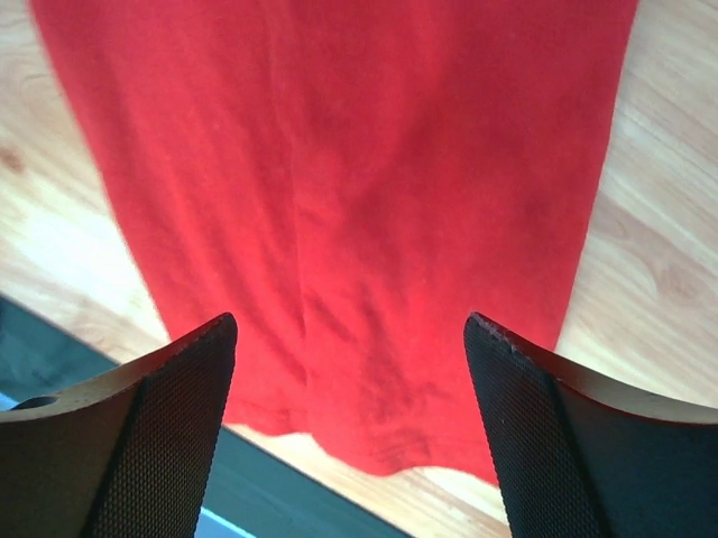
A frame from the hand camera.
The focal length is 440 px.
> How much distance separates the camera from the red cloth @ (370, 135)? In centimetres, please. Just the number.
17.4
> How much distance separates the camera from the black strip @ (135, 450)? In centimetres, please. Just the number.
8.3
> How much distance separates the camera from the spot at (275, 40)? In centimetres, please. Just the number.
16.3
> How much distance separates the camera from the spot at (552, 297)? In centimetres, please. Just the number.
19.3
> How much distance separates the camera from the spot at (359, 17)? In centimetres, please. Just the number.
15.1
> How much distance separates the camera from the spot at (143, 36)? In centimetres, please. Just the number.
17.6
